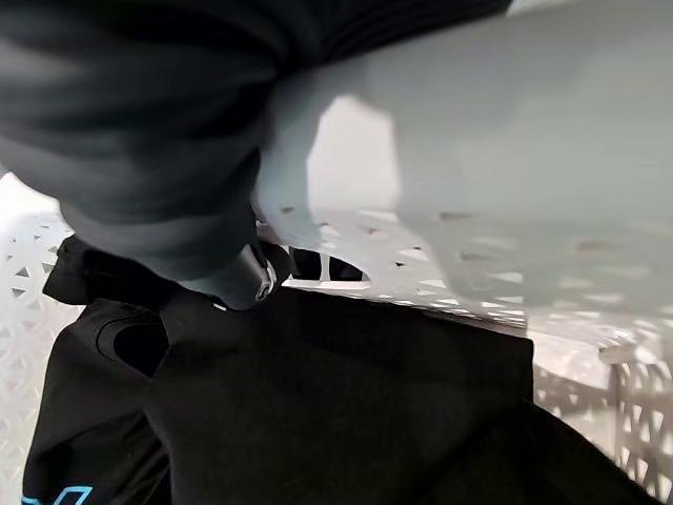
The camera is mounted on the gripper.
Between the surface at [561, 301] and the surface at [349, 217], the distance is 80 mm.
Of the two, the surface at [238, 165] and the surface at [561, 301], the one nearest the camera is the surface at [238, 165].
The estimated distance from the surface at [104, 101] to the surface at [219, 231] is 34 mm.
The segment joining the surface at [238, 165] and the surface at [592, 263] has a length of 70 mm.
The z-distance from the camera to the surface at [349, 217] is 69 mm.
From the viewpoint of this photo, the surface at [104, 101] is 40 mm away.
